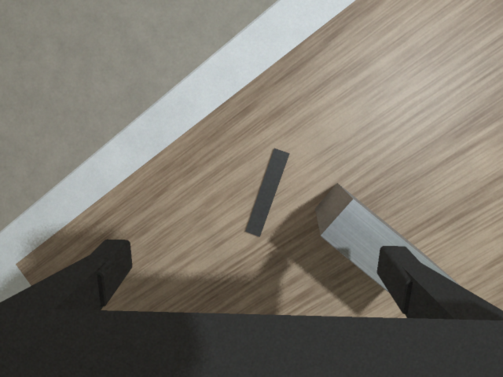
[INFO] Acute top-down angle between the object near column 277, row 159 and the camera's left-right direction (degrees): 71 degrees
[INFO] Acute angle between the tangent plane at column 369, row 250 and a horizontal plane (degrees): 0 degrees
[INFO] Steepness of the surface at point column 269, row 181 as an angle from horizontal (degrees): 0 degrees
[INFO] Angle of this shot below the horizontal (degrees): 79 degrees
